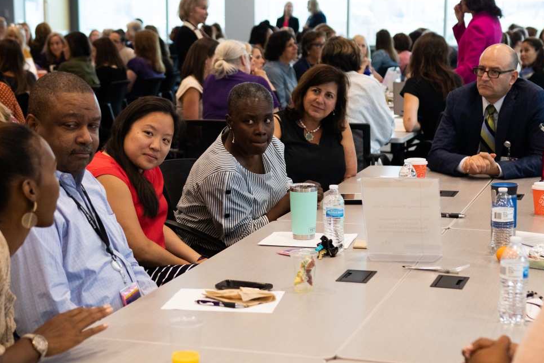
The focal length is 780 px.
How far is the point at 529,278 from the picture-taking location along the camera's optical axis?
2.02 meters

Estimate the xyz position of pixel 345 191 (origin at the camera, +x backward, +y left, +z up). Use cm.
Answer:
(-343, -32, -4)

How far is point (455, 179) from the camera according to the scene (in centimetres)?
368

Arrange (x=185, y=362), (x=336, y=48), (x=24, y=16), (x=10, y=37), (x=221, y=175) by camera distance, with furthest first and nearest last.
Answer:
(x=24, y=16) > (x=10, y=37) > (x=336, y=48) > (x=221, y=175) > (x=185, y=362)

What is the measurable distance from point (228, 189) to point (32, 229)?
1275 mm

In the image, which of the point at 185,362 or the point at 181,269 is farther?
the point at 181,269

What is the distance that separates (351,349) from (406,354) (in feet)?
0.37

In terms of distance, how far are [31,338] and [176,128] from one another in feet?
4.93

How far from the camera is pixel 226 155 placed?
3058 millimetres

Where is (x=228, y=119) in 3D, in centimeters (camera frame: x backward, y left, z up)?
(-316, 17, 25)

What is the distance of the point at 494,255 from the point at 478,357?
1030mm

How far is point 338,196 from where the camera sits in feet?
8.15

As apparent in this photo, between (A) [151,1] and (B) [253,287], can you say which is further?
(A) [151,1]

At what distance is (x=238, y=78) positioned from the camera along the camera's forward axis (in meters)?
5.19

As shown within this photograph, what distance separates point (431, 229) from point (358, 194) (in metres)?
1.08

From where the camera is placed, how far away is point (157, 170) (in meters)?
3.00

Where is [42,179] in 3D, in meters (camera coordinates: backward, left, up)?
(-1.52, 0.44, 0.00)

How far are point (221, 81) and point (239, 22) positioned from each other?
9059mm

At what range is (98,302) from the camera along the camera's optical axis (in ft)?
6.61

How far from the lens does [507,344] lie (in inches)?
52.3

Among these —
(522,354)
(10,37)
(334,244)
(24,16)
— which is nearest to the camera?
(522,354)

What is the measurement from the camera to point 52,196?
5.06ft

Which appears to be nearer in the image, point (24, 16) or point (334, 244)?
point (334, 244)
